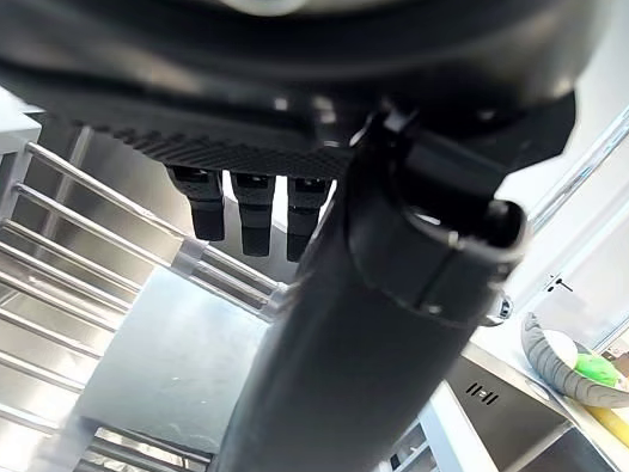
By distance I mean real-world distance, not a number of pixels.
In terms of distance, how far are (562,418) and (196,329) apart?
21.77 inches

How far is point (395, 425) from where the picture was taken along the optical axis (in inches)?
2.56

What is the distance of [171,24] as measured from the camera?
45 mm

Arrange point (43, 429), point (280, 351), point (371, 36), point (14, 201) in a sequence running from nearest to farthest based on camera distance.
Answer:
point (371, 36) < point (280, 351) < point (43, 429) < point (14, 201)

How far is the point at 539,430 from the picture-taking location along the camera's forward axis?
0.50 meters

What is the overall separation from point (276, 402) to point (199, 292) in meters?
0.16

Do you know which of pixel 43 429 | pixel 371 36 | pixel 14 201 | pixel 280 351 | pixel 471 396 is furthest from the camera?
pixel 471 396

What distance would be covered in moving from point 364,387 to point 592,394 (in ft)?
2.33

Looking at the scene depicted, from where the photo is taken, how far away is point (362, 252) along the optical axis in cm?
5.6

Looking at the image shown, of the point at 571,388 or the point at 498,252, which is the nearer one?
the point at 498,252

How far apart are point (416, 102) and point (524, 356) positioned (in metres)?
0.71

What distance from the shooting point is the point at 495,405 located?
48.7cm

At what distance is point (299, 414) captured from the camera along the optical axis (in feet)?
0.22

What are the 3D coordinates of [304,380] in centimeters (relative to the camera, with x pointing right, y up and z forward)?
(-0.2, -2.6, 6.4)

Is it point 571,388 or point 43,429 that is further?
point 571,388

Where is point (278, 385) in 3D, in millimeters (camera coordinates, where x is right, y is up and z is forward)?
(-7, -28, 67)

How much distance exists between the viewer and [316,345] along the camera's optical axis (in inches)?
2.43

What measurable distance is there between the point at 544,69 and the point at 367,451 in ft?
0.23

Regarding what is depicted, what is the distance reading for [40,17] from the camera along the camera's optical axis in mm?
44

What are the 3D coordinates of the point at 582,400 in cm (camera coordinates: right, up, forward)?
(43.7, -26.8, 56.4)

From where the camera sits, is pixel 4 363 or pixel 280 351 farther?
pixel 4 363

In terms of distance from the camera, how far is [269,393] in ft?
0.23

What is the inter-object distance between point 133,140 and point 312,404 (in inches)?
2.25
